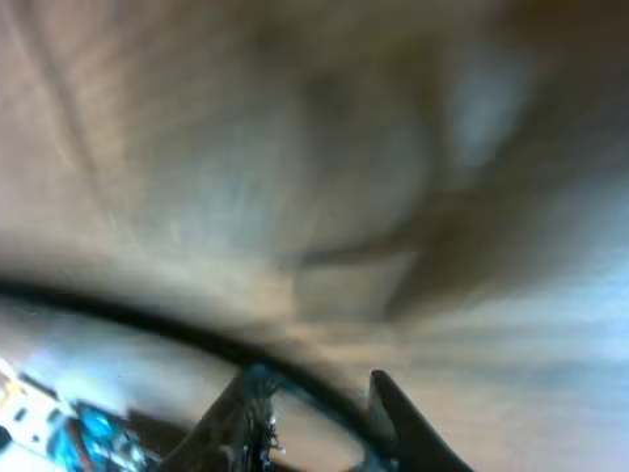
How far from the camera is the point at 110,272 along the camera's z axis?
0.16m

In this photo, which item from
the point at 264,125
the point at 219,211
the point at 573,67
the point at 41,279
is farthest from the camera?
the point at 41,279

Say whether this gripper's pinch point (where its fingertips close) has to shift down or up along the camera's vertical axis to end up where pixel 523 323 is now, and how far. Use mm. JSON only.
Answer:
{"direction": "up", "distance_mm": 18}

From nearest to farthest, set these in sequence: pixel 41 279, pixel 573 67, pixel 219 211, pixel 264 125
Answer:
pixel 573 67
pixel 264 125
pixel 219 211
pixel 41 279

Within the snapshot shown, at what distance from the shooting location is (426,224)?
7.1cm

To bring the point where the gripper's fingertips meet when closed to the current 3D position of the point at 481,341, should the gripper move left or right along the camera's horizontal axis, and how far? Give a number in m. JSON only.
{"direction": "right", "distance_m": 0.034}

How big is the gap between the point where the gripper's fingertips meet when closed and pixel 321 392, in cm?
6.6

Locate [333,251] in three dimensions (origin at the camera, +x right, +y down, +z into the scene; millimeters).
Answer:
(4, 3, 88)

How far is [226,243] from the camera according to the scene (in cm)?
10.4

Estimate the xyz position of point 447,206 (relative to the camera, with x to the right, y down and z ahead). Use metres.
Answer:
(0.021, -0.005, 0.066)

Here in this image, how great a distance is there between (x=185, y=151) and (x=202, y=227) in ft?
0.08

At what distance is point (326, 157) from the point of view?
2.72 inches

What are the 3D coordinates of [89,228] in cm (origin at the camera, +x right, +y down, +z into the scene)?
(-7.0, -0.2, 13.3)

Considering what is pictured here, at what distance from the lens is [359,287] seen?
94mm

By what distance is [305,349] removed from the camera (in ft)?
0.43

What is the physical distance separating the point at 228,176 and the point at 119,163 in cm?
3.1

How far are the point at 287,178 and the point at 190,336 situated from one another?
11.7cm

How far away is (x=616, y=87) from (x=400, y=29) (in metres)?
0.03

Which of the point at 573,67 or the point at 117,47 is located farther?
the point at 117,47

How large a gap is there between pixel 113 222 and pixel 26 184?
0.103 ft

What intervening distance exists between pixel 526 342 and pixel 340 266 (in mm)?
40

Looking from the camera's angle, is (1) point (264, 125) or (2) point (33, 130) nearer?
(1) point (264, 125)

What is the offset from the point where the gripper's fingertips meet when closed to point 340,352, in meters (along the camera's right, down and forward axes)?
(0.006, -0.001, 0.028)

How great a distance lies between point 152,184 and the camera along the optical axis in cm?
9.8

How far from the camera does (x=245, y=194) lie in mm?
86

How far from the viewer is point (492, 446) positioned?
0.13m
